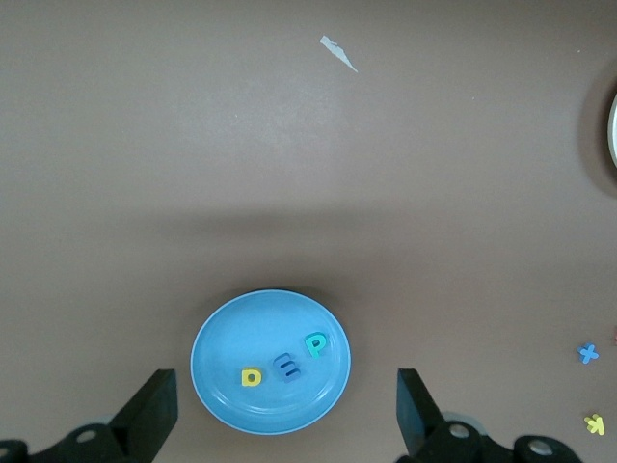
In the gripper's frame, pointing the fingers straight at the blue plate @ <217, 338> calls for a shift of 10.8 centimetres left and 9.2 centimetres down.
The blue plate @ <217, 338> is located 32.9 centimetres from the end effector's fingertips.
